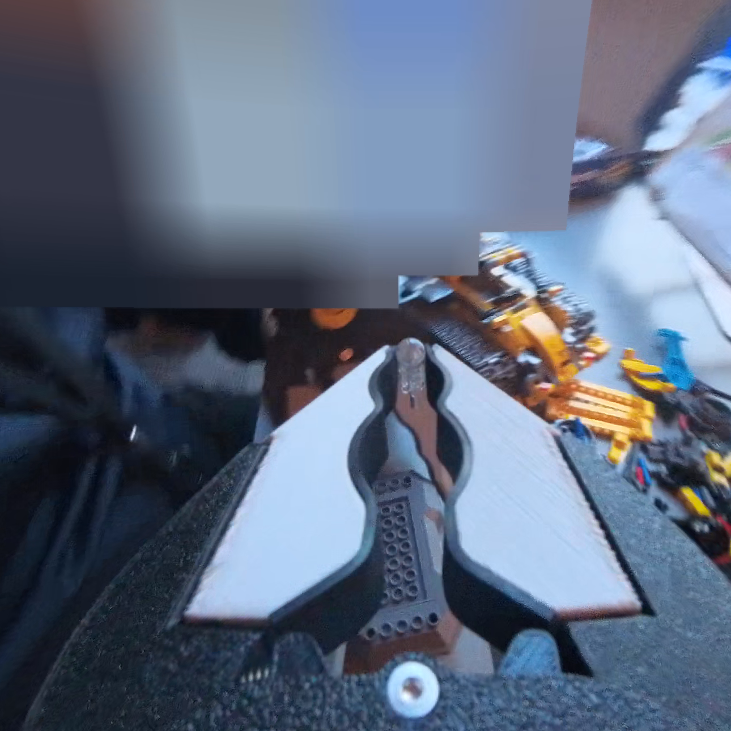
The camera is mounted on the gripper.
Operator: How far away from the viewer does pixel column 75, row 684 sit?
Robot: Roughly 5.7cm
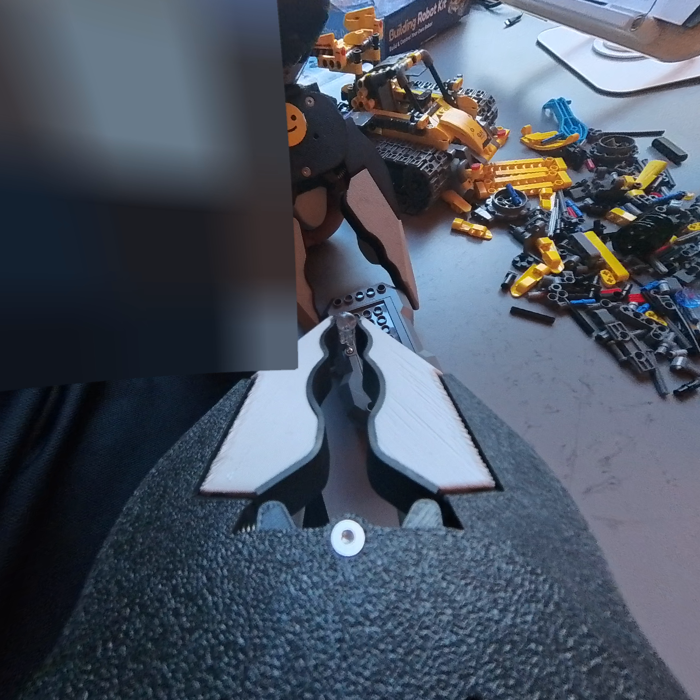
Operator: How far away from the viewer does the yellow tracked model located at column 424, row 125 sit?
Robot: Roughly 27.0cm
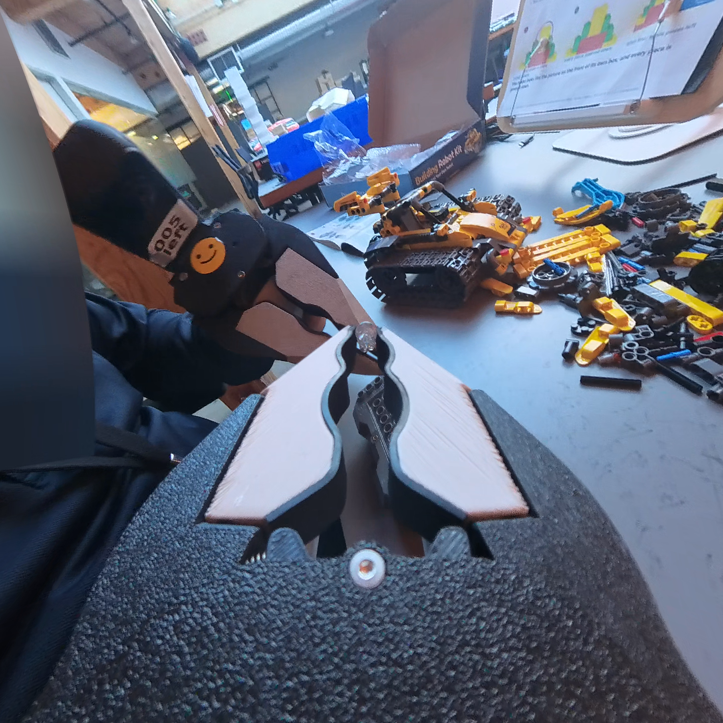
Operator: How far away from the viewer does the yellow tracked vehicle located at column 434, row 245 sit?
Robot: Roughly 33.6cm
